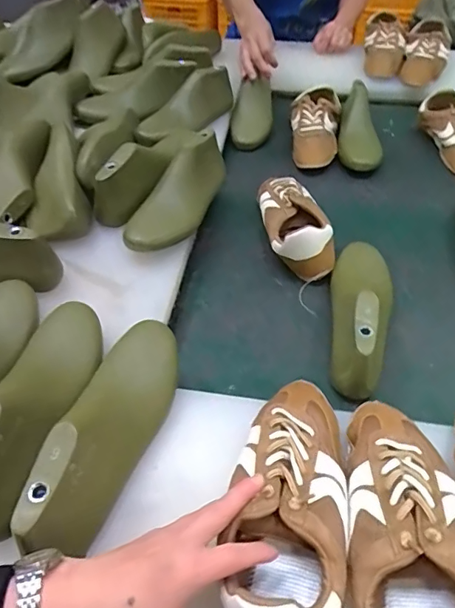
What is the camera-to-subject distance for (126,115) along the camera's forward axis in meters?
0.909

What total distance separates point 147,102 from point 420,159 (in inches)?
21.48

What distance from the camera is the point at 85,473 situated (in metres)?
0.403

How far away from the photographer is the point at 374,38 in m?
1.140

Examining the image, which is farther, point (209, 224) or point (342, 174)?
point (342, 174)

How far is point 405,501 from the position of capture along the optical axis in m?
0.388

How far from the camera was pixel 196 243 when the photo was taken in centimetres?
75.5

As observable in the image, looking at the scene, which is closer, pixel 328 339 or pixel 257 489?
pixel 257 489

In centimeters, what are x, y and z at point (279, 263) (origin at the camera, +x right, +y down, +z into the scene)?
(8.1, -6.3, 74.0)

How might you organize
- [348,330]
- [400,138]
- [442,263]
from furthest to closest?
[400,138] > [442,263] > [348,330]

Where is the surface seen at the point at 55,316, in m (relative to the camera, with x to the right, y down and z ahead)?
(-0.201, 0.014, 0.554)

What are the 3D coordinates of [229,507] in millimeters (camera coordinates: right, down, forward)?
(1, 157, 369)

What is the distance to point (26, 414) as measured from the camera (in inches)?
16.94

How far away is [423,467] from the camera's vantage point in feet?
1.371

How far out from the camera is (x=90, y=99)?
939 millimetres

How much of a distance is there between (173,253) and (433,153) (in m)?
0.622

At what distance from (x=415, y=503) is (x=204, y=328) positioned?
0.348 m

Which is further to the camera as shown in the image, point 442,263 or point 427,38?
point 427,38

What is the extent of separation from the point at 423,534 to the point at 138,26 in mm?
1213

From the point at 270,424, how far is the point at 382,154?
2.231 ft

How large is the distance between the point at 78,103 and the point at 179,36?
347 millimetres

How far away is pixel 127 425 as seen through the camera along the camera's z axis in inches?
18.44

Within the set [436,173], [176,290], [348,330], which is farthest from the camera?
[436,173]
